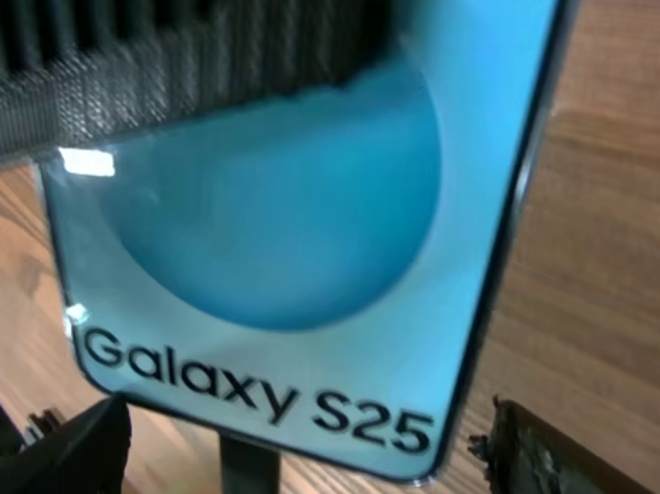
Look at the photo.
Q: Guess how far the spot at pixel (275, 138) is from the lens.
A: Looks like 2.4 in.
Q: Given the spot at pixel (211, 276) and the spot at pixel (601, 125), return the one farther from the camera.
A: The spot at pixel (601, 125), I'd say.
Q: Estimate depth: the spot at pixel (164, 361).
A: Close to 3.3 in.
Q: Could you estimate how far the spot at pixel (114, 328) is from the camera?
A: Its depth is about 3.3 in.
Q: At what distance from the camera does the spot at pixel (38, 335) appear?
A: It's about 18.1 in away.
